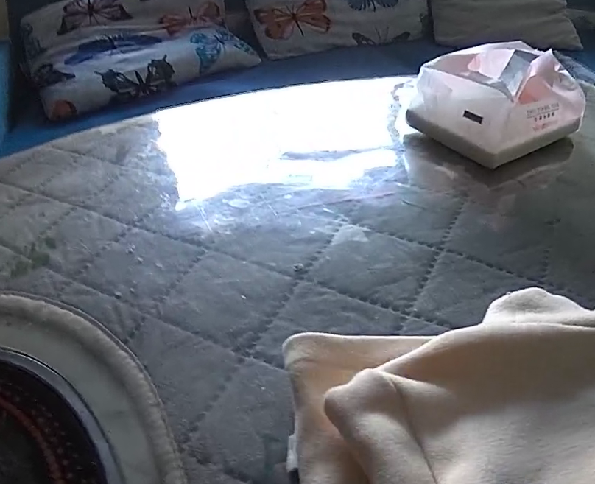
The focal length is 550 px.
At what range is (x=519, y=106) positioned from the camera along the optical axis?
1.140ft

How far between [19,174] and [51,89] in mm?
1108

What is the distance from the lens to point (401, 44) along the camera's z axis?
1.70 metres

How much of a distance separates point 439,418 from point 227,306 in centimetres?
12.1

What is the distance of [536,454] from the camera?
161 mm

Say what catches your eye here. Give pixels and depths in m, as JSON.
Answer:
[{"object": "quilted table cover", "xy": [333, 233], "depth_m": 0.300}, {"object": "cream garment", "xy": [592, 408], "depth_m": 0.175}, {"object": "tissue pack", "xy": [496, 103], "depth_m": 0.339}]

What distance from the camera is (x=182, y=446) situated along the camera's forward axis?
198mm

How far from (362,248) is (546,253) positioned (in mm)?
103

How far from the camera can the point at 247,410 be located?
0.21 metres

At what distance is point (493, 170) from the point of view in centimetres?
35.6

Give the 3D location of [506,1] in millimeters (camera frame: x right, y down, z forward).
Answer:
(680, -900, 1734)

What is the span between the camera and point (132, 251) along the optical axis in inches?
11.76

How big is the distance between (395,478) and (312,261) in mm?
142

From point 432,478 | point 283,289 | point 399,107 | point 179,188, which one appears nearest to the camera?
point 432,478

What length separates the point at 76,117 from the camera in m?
1.31

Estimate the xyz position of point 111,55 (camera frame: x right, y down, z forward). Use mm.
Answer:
(-527, -532, 1407)

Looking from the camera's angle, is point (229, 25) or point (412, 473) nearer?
point (412, 473)

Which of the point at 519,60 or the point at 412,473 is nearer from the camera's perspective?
the point at 412,473
